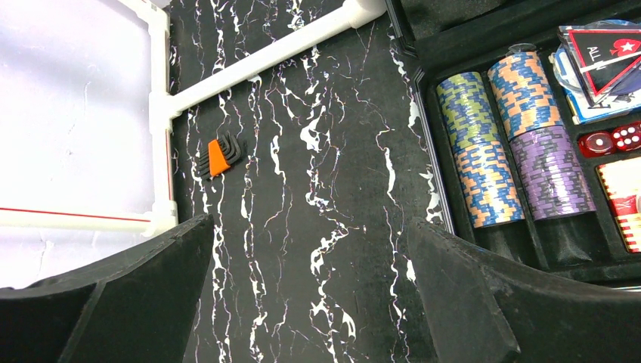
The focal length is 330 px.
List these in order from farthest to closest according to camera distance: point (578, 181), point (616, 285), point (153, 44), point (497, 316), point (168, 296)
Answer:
1. point (153, 44)
2. point (578, 181)
3. point (616, 285)
4. point (168, 296)
5. point (497, 316)

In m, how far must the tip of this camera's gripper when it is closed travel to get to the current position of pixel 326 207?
0.228

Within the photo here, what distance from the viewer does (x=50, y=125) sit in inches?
16.35

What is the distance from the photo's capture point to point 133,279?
0.277 ft

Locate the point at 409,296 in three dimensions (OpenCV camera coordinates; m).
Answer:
(0.093, 0.109, 0.318)

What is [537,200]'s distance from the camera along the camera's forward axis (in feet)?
0.817

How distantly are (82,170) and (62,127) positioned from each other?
61 mm

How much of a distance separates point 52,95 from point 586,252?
0.608 m

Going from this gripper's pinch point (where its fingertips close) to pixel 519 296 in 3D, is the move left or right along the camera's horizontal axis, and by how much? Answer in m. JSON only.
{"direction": "right", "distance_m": 0.046}

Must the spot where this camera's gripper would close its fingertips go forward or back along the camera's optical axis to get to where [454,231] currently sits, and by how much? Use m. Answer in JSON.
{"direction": "forward", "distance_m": 0.118}

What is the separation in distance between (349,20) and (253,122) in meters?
0.179

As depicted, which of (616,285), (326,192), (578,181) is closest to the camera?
(616,285)

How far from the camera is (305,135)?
408 mm

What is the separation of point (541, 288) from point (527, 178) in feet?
0.742

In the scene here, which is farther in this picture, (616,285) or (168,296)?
(616,285)

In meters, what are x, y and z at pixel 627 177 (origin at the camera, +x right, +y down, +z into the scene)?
(0.226, -0.005, 0.233)

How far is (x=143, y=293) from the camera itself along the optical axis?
89 millimetres

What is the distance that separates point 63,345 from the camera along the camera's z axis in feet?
0.201

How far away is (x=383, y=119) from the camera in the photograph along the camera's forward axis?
362mm

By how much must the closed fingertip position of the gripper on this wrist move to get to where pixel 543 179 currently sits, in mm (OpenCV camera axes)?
(176, -22, 96)

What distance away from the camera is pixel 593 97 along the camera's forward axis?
23.6 cm

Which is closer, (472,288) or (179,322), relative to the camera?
(472,288)

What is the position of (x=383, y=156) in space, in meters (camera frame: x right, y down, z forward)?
(0.075, -0.031, 0.355)

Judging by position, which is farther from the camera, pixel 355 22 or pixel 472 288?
pixel 355 22

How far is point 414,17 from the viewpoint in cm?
29.0

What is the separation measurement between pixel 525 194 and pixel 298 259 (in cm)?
23.8

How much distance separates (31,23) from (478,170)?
567 millimetres
